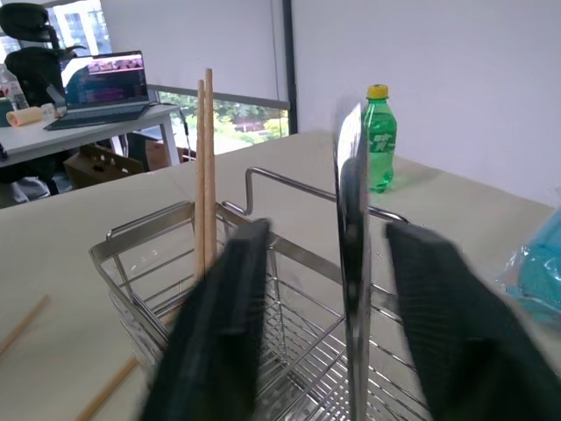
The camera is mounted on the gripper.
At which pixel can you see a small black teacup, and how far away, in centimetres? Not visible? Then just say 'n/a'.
n/a
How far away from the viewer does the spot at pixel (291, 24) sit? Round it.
~102 centimeters
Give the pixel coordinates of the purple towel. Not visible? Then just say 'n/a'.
n/a
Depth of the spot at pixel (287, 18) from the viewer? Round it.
~102 centimeters
